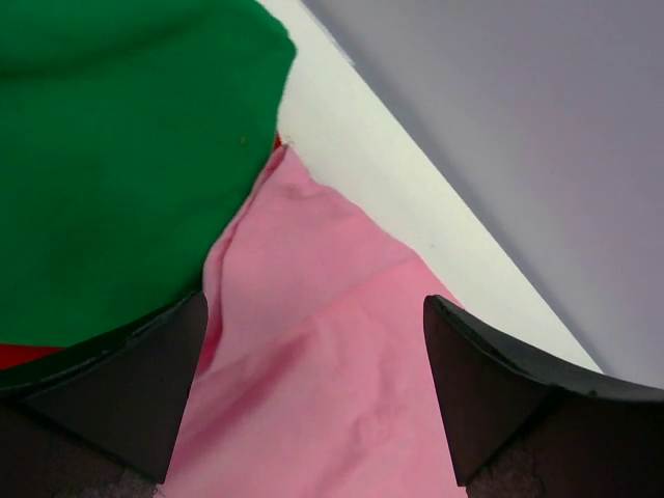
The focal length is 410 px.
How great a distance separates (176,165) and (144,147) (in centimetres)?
1.4

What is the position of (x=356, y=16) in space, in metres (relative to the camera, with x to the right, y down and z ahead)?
(0.018, -0.160, 0.273)

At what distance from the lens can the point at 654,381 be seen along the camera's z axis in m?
0.408

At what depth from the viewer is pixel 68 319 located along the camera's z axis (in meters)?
0.169

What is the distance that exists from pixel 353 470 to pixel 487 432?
20.5 centimetres

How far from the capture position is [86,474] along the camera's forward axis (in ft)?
0.253

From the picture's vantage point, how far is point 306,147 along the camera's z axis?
268 millimetres

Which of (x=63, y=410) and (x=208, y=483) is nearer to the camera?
(x=63, y=410)

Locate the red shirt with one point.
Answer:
[17,356]

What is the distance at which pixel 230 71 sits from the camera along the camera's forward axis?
17.4 centimetres

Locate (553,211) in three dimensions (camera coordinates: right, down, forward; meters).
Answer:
(0.171, -0.032, 0.309)

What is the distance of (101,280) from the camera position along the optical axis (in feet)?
0.565

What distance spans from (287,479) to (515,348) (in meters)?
0.200

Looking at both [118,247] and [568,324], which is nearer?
[118,247]

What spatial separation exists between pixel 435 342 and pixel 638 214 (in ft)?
0.740

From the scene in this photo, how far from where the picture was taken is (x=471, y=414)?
9.9cm

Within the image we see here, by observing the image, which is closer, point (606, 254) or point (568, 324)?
point (606, 254)

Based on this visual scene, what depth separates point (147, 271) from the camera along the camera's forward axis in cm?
18.2
